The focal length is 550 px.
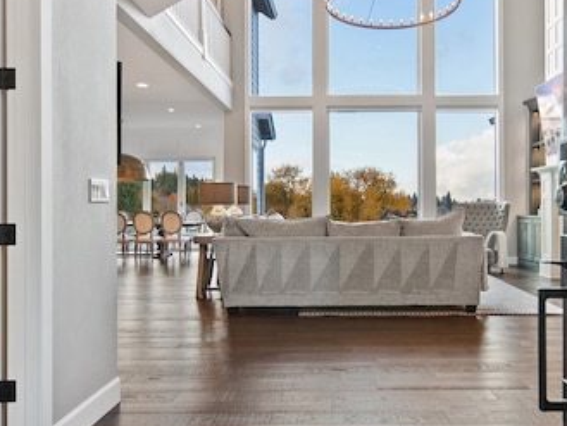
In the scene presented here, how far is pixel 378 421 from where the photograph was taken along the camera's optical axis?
2472 mm

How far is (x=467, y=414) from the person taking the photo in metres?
2.51

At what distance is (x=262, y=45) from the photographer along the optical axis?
33.7 feet

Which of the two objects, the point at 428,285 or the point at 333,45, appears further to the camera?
the point at 333,45

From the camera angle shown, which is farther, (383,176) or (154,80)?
(383,176)

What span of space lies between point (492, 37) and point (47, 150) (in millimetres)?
9300

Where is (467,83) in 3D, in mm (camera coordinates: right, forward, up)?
(3391, 9659, 2369)

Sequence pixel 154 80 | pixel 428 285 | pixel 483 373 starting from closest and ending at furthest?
pixel 483 373 < pixel 428 285 < pixel 154 80

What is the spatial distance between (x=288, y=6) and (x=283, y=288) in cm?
693

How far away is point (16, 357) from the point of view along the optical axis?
2195 mm

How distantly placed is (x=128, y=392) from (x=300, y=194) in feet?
24.0

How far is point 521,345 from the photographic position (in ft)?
12.1

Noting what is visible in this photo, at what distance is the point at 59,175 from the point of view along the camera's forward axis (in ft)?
7.66

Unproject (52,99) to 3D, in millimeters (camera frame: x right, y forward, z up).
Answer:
(-903, 2267, 453)

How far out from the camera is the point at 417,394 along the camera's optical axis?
2.80 meters

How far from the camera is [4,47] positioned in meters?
2.21

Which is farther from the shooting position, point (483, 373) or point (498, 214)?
point (498, 214)

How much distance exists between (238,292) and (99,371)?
2.44 metres

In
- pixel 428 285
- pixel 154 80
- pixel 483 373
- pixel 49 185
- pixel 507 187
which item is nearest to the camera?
pixel 49 185

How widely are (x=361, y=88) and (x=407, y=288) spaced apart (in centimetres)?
579

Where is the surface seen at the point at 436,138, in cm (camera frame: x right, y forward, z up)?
(283, 974, 136)

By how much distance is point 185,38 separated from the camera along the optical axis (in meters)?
6.92

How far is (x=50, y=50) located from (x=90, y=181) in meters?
0.61
